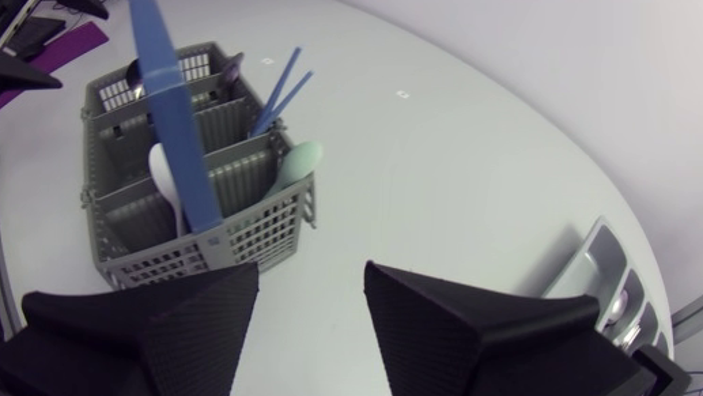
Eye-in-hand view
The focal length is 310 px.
Tell me the depth offset from point column 182, row 291 to point column 192, row 225. Answer in centimeters.
=> 7.8 centimeters
Work out how far the basket near column 238, row 177 is from the camera's viewpoint. Answer in centimeters.
=> 22.2 centimeters
Distance from camera to point column 275, row 140: does it exceed 50 centimeters?
=> no
